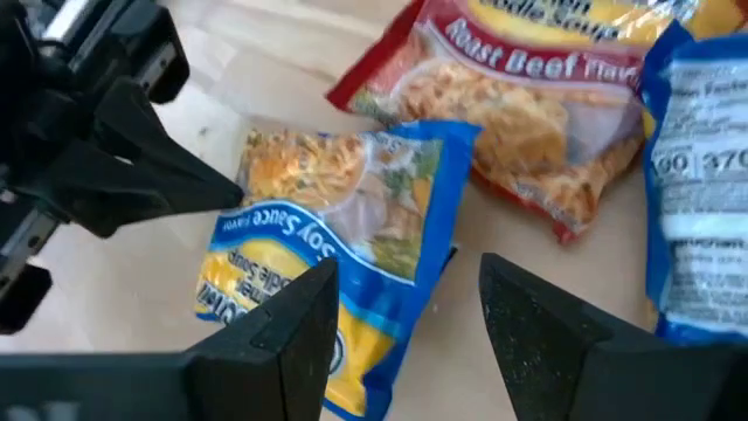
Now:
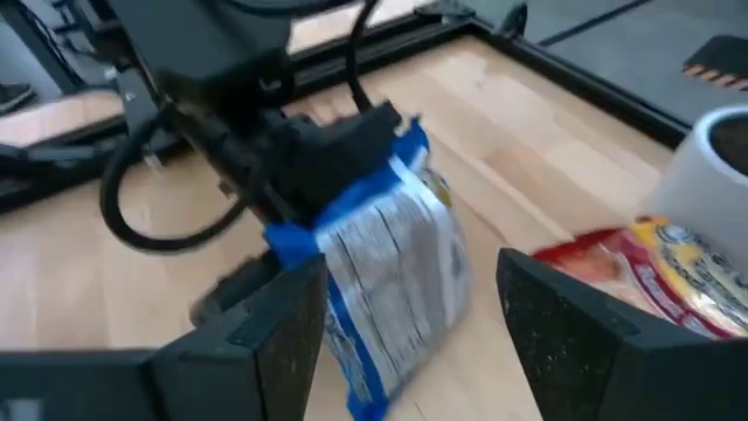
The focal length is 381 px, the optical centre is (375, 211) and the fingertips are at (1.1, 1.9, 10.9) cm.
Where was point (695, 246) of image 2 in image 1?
out of view
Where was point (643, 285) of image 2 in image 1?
[457, 49]
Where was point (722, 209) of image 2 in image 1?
out of view
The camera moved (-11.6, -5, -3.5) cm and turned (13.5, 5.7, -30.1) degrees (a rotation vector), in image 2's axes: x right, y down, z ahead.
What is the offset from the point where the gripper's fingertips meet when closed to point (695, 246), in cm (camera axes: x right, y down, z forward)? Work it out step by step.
Match in image 1: out of view, so can't triangulate
Depth ≈ 23.5 cm
Right of the camera ≈ 20.1 cm
Down from the camera ≈ 2.2 cm
Offset = (right, down, depth) - fingertips = (20.1, 2.2, 23.5) - (1.1, 1.9, 10.9) = (19.0, 0.3, 12.6) cm
If I closed now, would that point be between the fingertips? no
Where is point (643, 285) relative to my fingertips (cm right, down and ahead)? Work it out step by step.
Match in image 1: (457, 49)
Lens distortion: small
Without the rotation = (457, 49) rotated by (-13.5, -5.7, 30.1) degrees = (459, 193)
Parallax in x = 459 - 643 = -184 px
Pixels from centre = 459 - 375 = 84 px
Depth = (focal length × move right - pixels from centre × move ahead) / parallax = (381 × (-11.6) - 84 × (-3.5)) / (-184) = (-4419.6 - (-294)) / (-184) = -4125.6 / (-184) = 22.4 cm
Right of the camera ≈ 16.0 cm
Down from the camera ≈ 4.4 cm
Offset = (right, down, depth) - fingertips = (16.0, 4.4, 22.4) - (1.1, 1.9, 10.9) = (14.9, 2.5, 11.5) cm
If I closed now, would that point be between the fingertips? no
